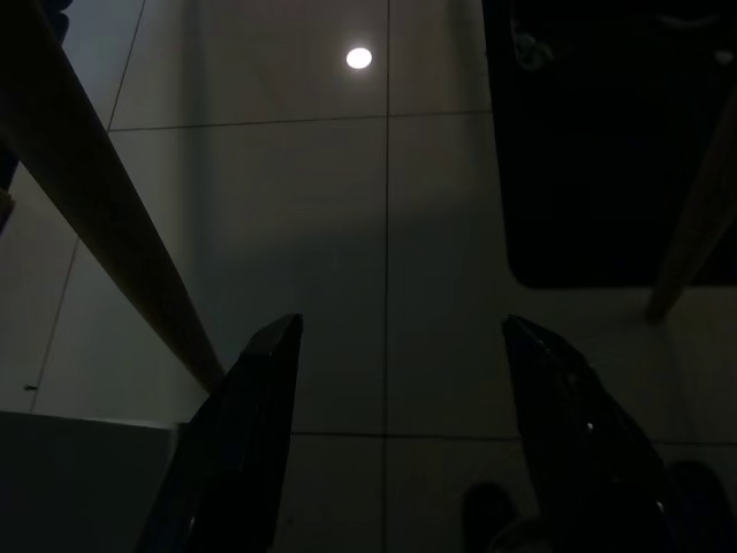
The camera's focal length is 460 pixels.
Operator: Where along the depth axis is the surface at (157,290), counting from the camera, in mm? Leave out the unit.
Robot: 423
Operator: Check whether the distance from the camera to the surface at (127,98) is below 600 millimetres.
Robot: No
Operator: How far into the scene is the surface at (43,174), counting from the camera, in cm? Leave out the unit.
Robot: 28.3
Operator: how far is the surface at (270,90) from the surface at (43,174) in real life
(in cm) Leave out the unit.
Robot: 80.2
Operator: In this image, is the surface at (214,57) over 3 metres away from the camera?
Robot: No
